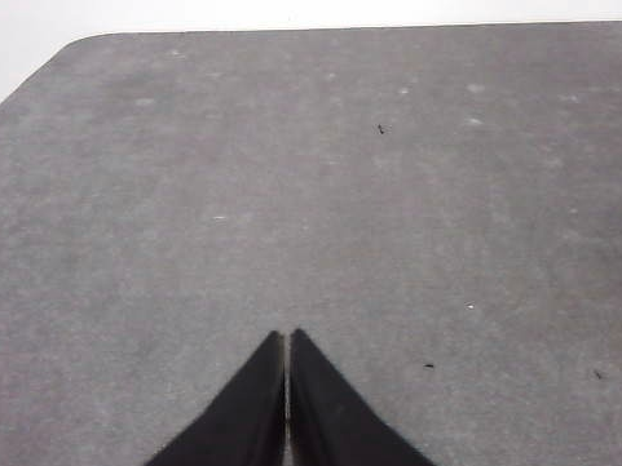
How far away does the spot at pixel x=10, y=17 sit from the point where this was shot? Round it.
The depth is 68 centimetres.

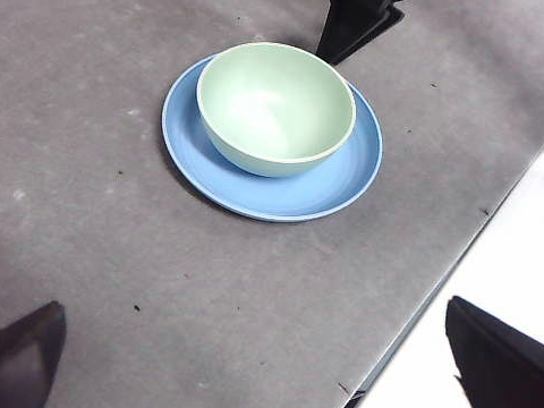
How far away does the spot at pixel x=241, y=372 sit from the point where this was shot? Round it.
The depth is 36 centimetres.

